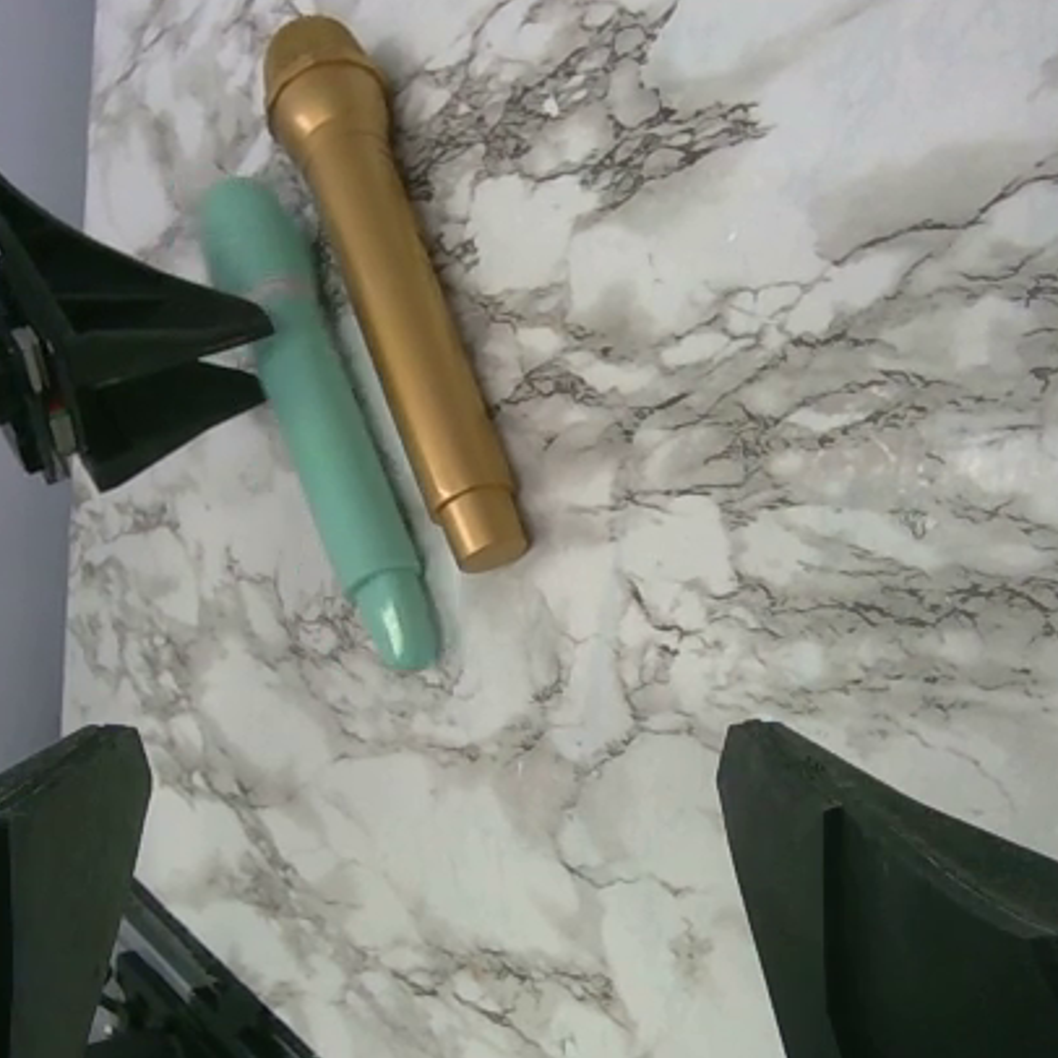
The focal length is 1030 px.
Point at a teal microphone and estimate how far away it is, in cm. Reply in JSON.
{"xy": [248, 235], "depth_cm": 42.8}
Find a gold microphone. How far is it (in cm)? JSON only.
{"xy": [329, 118], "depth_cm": 38.2}
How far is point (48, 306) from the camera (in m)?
0.354
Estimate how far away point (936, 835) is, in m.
0.096
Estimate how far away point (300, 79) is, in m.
0.384
